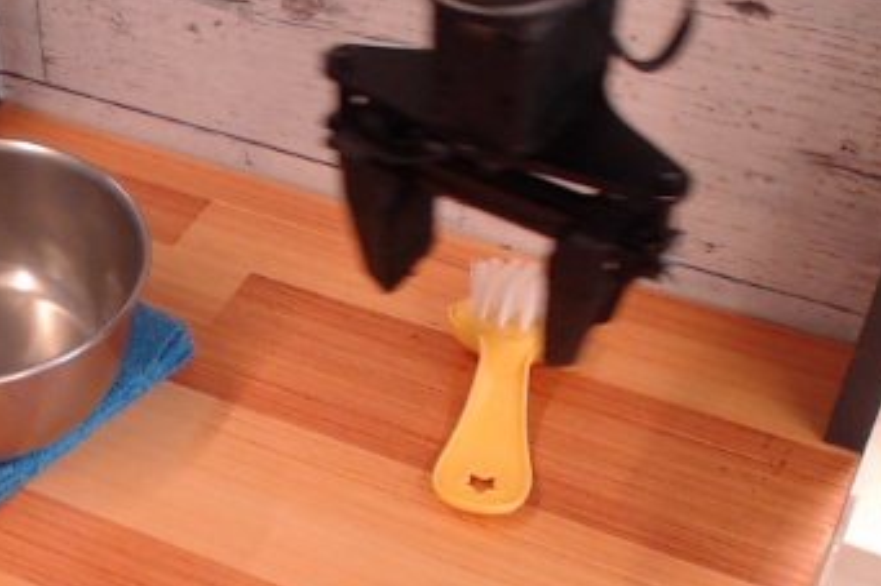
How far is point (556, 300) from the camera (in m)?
0.407
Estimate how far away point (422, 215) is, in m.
0.453
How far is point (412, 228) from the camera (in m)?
0.451
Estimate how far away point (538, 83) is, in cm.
37.6
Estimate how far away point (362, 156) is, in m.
0.418
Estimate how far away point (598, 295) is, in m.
0.398
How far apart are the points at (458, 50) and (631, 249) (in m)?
0.066
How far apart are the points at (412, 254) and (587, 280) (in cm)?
7.5
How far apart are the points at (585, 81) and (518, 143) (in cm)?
3.0
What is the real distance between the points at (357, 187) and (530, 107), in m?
0.063
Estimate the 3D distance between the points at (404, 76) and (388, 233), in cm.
4.7
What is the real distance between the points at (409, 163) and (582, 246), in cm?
5.8
